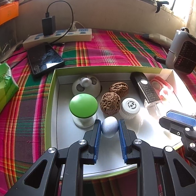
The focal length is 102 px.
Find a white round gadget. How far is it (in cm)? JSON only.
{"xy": [86, 87], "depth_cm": 14.3}
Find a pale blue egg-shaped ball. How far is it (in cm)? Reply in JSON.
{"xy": [109, 127], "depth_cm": 10.6}
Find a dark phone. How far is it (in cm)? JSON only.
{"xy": [45, 58], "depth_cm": 19.0}
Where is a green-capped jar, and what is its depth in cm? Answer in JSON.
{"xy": [82, 107], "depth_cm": 10.9}
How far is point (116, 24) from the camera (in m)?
0.394
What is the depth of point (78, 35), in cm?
26.4
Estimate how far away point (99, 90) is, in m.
0.156
